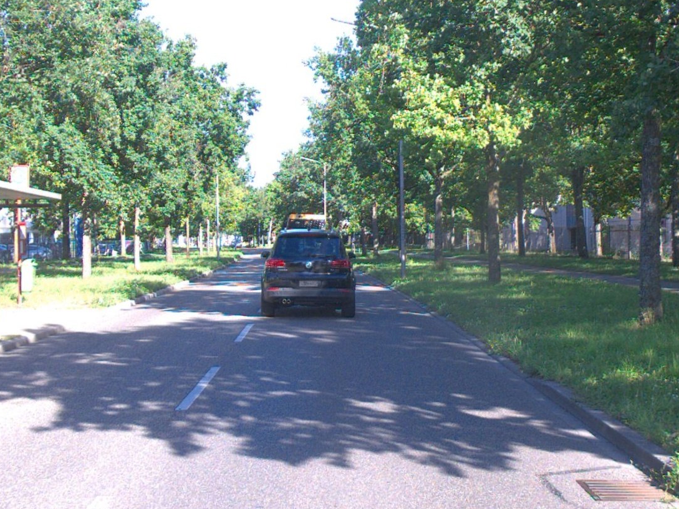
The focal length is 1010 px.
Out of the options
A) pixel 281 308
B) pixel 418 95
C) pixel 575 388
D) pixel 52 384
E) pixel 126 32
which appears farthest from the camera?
pixel 126 32

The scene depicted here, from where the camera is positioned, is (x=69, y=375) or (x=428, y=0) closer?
(x=69, y=375)

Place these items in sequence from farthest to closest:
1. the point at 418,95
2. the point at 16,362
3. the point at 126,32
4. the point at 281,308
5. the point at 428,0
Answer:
the point at 126,32 → the point at 418,95 → the point at 281,308 → the point at 428,0 → the point at 16,362

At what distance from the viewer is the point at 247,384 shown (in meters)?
10.7

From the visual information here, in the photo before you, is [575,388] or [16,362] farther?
[16,362]

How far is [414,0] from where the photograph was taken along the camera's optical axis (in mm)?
16910

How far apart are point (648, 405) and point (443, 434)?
68.2 inches

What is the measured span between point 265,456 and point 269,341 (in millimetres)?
7924

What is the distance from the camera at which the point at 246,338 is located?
15647 millimetres

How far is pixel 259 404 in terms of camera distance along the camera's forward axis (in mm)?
9626

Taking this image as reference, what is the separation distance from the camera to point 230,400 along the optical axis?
31.9 feet

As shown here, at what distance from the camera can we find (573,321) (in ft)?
53.1

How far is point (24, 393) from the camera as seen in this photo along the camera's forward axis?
1068 centimetres

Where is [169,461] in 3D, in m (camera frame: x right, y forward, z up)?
(-1.17, 7.02, -1.36)

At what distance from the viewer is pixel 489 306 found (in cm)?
2044

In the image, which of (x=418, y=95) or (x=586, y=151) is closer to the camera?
(x=418, y=95)

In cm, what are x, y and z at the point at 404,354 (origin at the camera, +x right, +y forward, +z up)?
(87, 1347, -128)

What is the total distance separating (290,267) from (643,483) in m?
12.4

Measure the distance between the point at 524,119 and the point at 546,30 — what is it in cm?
1029

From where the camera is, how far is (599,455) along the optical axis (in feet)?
23.9

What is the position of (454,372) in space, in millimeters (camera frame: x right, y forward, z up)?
(1329, 11647, -1300)

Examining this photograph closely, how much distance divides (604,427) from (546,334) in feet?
19.1

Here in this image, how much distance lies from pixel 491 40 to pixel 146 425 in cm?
978
